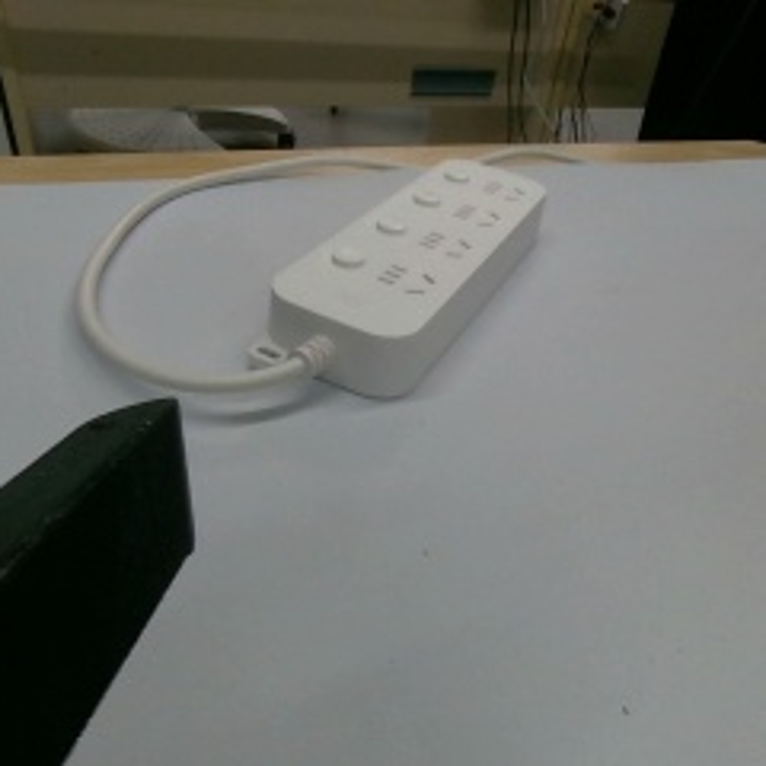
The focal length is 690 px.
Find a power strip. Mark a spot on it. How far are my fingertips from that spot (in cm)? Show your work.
Where the fingertips would meet: at (491, 423), depth ≈ 11.2 cm
Power strip: at (416, 272), depth ≈ 30.5 cm
Forward = object depth - fingertip depth = 30.5 - 11.2 = 19.3 cm
Right of the fingertips ≈ -1.5 cm
Down from the fingertips ≈ -5.5 cm
Total distance = sqrt(forward^2 + right^2 + down^2) = sqrt(19.3^2 + (-1.5)^2 + (-5.5)^2) = 20.1 cm
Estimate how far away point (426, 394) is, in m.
0.289
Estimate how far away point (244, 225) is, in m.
0.385
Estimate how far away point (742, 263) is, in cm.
44.0
